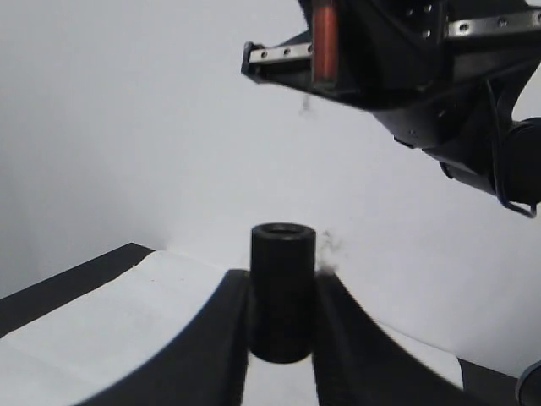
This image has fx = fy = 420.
Operator: Given the surface at (341, 44) and the surface at (189, 211), return the one closer to the camera.
Robot: the surface at (341, 44)
Operator: What distance is the bolt seen at (325, 38) from the camera at?
Robot: around 153mm
Operator: how far away is the surface at (434, 46) from the camera in this shot
Robot: around 162mm
Operator: How far is the surface at (463, 83) from where the picture was taken?
Robot: around 176mm
Operator: Given the surface at (482, 56) and the surface at (100, 216), return the one closer to the camera.
Robot: the surface at (482, 56)
Operator: How far does the camera sit from the surface at (373, 57)?
Robot: around 164mm
Operator: Work out how far the surface at (482, 56) is from the bolt seen at (325, 38).
Robot: around 67mm
Operator: In three-dimensional space, how far apart are the surface at (373, 57) and the surface at (463, 83)?
Robot: around 43mm
